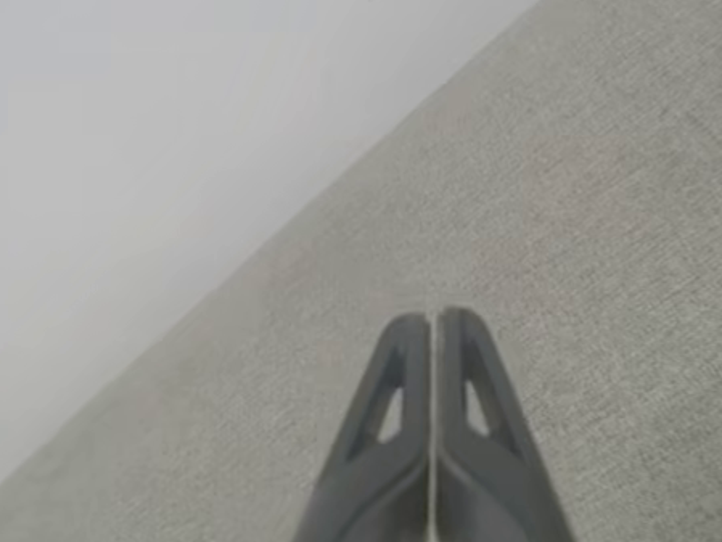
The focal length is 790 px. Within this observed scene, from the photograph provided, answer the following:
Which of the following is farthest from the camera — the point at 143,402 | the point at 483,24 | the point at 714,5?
the point at 483,24

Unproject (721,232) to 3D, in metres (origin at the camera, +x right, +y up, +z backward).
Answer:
(0.099, 0.010, -0.212)

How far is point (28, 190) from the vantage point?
604 mm

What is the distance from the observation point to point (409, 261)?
0.32 m

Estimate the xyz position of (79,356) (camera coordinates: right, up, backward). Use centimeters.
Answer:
(-21.9, -6.5, -64.9)

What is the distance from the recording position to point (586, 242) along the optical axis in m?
0.25

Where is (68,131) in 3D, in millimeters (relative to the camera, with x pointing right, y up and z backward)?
(-215, 104, -596)

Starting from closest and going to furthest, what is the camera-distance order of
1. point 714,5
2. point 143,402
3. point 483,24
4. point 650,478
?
point 650,478, point 714,5, point 143,402, point 483,24

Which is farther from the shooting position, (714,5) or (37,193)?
(37,193)

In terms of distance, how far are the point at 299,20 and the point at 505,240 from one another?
35.1cm

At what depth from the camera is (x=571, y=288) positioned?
9.51 inches

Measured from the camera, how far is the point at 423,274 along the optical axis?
30.6 centimetres

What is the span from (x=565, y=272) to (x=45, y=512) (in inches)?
13.77

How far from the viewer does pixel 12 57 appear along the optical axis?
564 mm

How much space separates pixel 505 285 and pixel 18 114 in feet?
1.48

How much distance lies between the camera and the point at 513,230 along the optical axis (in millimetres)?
281

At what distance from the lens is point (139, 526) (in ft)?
1.19

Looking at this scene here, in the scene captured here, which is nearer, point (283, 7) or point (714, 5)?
point (714, 5)

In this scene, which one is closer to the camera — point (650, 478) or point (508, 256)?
point (650, 478)

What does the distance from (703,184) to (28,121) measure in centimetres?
50.5

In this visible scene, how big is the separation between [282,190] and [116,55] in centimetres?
15.9

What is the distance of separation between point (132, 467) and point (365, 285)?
0.16 meters

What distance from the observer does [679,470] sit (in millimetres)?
186
